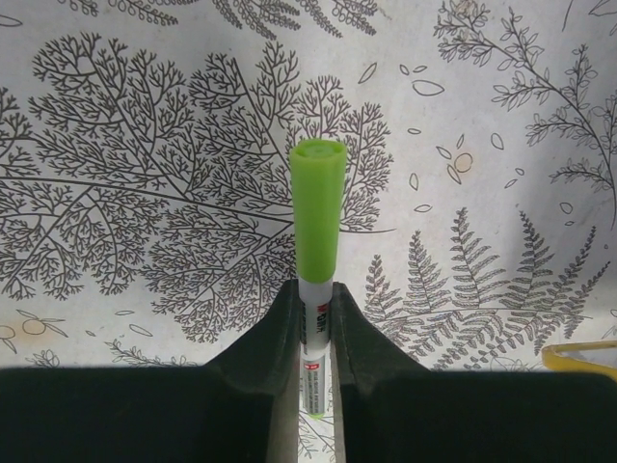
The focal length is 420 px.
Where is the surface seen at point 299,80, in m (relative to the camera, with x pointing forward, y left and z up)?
(0.119, 0.002, 0.043)

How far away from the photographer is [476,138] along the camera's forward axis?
0.14m

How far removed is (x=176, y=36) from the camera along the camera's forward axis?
10.7 cm

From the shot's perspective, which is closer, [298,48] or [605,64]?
[298,48]

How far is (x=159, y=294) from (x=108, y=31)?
3.21 inches

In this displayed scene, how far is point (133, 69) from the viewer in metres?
0.11

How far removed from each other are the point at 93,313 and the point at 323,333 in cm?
7.8

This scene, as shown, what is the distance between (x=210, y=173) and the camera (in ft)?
0.42

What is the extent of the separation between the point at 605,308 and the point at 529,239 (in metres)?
0.08

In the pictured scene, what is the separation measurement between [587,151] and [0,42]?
0.621 ft

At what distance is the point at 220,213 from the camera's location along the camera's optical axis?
13.4 centimetres

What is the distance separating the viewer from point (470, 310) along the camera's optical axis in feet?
0.60

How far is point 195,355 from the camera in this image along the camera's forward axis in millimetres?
161

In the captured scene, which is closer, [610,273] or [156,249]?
[156,249]

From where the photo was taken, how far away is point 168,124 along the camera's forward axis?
11.7 centimetres

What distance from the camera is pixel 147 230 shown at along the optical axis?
131 millimetres

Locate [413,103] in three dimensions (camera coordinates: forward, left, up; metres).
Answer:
(0.130, -0.033, 0.040)

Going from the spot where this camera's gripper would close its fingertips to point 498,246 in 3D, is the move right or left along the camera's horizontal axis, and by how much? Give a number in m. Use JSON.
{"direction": "right", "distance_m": 0.075}

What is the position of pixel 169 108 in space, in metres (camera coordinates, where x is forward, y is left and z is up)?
(0.115, 0.038, 0.034)

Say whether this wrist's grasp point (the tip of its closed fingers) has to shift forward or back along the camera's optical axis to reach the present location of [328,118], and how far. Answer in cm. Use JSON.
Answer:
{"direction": "back", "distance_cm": 2.3}

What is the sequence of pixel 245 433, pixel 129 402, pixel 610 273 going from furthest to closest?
pixel 610 273 > pixel 245 433 > pixel 129 402

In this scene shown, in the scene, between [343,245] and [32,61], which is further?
[343,245]

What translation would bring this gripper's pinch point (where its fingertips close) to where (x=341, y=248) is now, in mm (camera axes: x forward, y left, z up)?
(3, -8, 14)

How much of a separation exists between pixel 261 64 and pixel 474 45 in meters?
0.07

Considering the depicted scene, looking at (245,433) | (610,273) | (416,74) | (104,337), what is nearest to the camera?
(245,433)

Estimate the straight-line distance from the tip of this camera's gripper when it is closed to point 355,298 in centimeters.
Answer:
2.3
